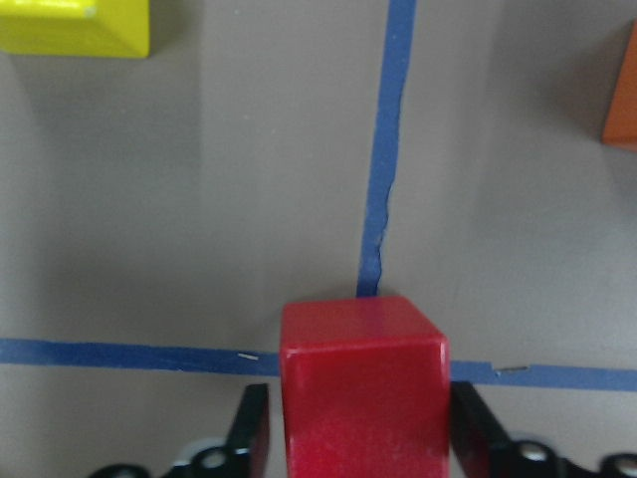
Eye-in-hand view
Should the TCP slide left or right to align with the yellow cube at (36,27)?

left

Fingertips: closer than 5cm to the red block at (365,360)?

Yes

